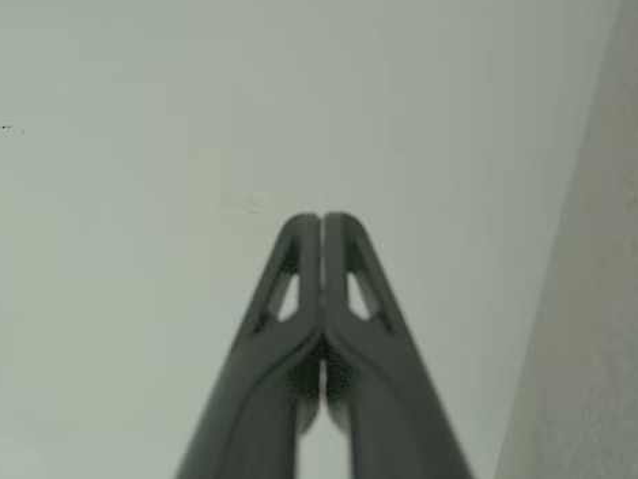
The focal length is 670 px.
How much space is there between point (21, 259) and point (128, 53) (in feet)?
0.969

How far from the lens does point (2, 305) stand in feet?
2.612

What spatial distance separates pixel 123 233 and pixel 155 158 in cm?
10.8

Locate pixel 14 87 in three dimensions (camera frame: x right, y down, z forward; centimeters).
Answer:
(-28.8, -14.4, 61.9)

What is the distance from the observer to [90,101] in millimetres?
625

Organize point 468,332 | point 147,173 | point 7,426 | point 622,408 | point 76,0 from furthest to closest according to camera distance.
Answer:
point 7,426, point 468,332, point 147,173, point 76,0, point 622,408

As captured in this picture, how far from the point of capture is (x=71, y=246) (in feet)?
2.419

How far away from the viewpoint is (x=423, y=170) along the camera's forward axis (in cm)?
65.7

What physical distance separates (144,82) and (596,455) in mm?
474

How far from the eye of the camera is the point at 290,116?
62.5cm

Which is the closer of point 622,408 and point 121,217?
point 622,408

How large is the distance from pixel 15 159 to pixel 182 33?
0.231 metres

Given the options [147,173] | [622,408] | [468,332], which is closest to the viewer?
[622,408]

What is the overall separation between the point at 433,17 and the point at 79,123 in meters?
0.348

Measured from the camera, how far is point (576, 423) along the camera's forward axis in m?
0.394

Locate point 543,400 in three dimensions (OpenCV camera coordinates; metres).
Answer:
(0.153, 0.109, 0.463)

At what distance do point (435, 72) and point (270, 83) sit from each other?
0.494 ft

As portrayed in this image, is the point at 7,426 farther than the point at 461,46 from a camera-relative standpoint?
Yes

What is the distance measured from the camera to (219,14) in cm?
56.5

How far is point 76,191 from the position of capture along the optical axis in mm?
690

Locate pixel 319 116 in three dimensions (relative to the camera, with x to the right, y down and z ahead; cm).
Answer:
(0.0, -11.7, 62.3)

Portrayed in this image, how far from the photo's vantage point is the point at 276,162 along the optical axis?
2.157 ft

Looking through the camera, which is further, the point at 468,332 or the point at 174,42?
the point at 468,332
